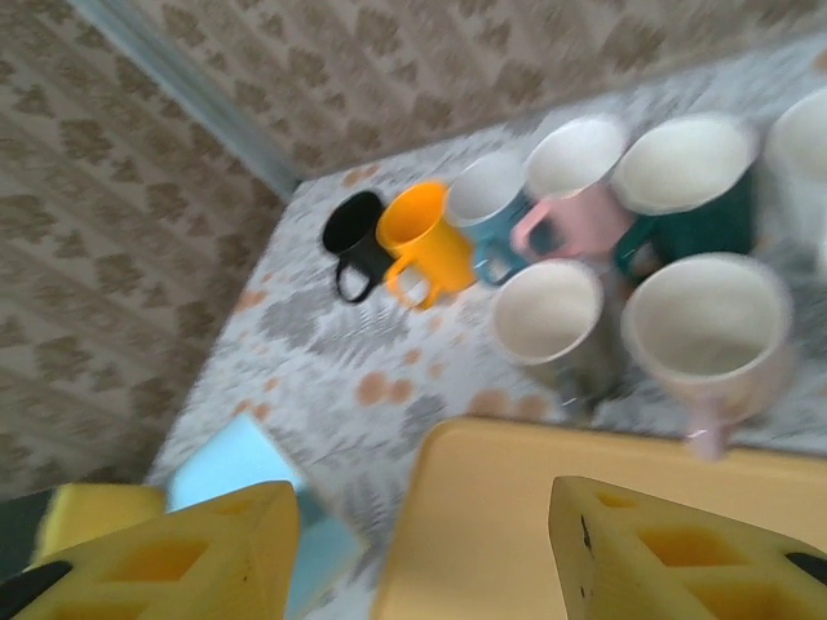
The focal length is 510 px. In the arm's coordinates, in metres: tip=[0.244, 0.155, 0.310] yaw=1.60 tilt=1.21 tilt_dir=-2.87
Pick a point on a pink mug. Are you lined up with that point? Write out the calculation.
Pink mug: at (570, 164)
Going straight down, the gripper lands: below the image
Gap right in the image ≈ 0.026 m
Gap up in the image ≈ 0.332 m
Image right, in the arm's axes = (cos(yaw), sin(yaw)) = (cos(1.60), sin(1.60)) = (-0.029, 1.000)
Image up, in the arm's axes = (-sin(yaw), cos(yaw)) = (-1.000, -0.029)
Move = gap right × image right + gap up × image up = 0.026 × (-0.029, 1.000) + 0.332 × (-1.000, -0.029) = (-0.333, 0.016) m
Target = tip + move = (0.244, 0.155) + (-0.333, 0.016) = (-0.089, 0.171) m
Length of the move = √((-0.333)² + 0.016²) = 0.333 m
Lined up (within 0.02 m)? 0.333 ≥ 0.02, so no
